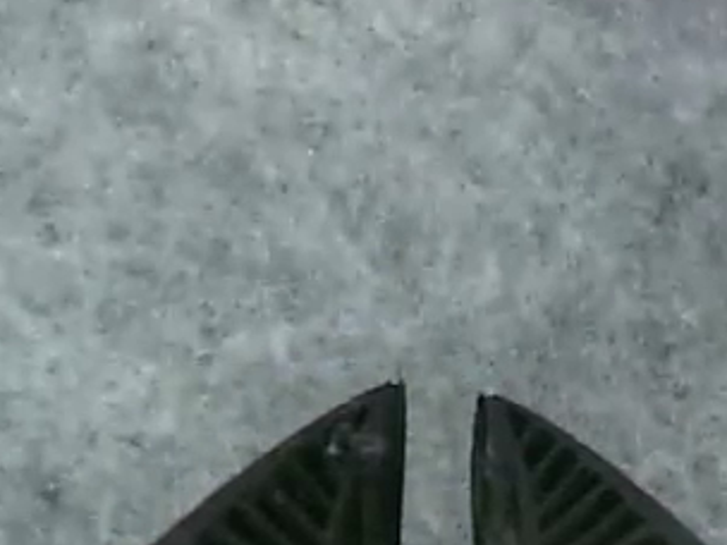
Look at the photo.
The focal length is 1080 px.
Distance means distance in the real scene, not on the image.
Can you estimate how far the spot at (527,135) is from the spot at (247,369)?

Somewhere around 4.9 centimeters.

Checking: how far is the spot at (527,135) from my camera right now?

I'd estimate 14.6 centimeters.

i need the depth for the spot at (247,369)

14.1 centimeters.

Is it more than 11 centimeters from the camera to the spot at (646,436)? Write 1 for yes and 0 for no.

1

